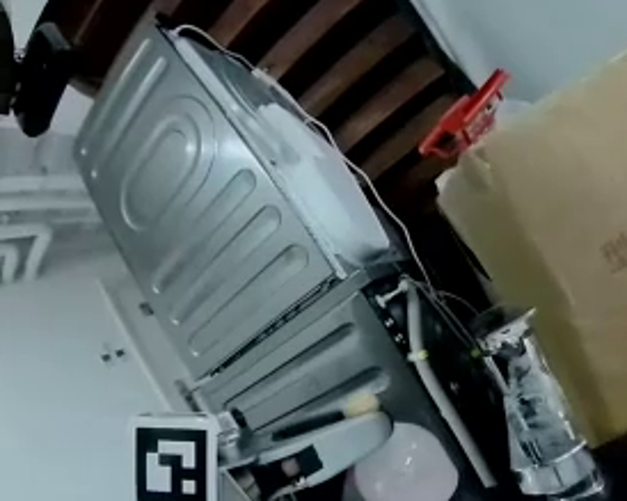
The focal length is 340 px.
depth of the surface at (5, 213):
158 centimetres
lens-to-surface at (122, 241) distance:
85 centimetres
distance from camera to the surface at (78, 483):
134 centimetres
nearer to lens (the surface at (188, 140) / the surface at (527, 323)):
The surface at (527, 323)
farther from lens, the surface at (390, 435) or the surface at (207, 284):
The surface at (207, 284)
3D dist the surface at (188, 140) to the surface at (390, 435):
72 centimetres
